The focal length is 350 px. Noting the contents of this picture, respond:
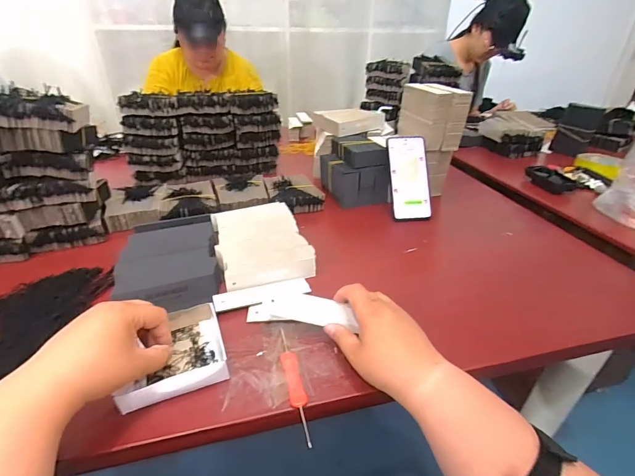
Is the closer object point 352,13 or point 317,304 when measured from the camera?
point 317,304

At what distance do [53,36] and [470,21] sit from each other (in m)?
1.760

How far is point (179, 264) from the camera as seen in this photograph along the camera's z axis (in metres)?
0.495

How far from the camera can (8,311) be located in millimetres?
430

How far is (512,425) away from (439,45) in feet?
4.919

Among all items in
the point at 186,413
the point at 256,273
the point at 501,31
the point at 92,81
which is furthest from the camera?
the point at 92,81

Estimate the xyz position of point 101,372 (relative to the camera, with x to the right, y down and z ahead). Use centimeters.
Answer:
(-17.3, 10.7, 28.1)

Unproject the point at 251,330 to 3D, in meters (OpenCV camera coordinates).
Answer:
(-0.079, 0.112, 0.424)

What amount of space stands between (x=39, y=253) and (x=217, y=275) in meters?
0.316

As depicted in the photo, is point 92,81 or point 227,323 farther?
point 92,81

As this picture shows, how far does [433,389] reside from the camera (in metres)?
0.313

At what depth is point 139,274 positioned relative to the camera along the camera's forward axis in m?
0.473

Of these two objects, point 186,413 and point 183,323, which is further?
point 183,323

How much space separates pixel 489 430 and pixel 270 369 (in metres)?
0.211

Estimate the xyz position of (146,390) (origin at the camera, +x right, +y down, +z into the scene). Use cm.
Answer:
(-16.0, 14.3, 32.9)

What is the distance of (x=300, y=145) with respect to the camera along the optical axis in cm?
106.3

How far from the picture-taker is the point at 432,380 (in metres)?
0.317

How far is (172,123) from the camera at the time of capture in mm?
750

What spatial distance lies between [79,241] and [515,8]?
1580 millimetres

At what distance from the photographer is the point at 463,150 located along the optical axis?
41.51 inches

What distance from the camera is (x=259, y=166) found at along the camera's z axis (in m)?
0.855

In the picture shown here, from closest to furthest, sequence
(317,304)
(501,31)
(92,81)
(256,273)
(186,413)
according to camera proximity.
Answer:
(186,413), (317,304), (256,273), (501,31), (92,81)

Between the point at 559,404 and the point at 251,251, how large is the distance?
22.57 inches
